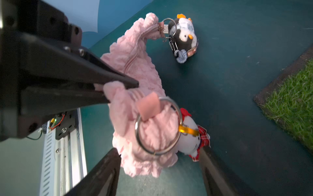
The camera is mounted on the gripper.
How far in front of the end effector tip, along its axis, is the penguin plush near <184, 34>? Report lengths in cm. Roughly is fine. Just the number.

24

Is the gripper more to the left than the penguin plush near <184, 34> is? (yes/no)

yes

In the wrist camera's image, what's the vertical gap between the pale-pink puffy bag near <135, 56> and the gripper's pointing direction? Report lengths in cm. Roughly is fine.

up by 6

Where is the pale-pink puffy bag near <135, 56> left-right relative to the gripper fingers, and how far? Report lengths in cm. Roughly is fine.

left by 4

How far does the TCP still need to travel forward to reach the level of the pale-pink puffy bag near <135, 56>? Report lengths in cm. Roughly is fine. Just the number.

13

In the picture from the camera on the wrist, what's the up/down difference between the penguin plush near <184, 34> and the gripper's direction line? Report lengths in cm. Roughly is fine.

up by 9

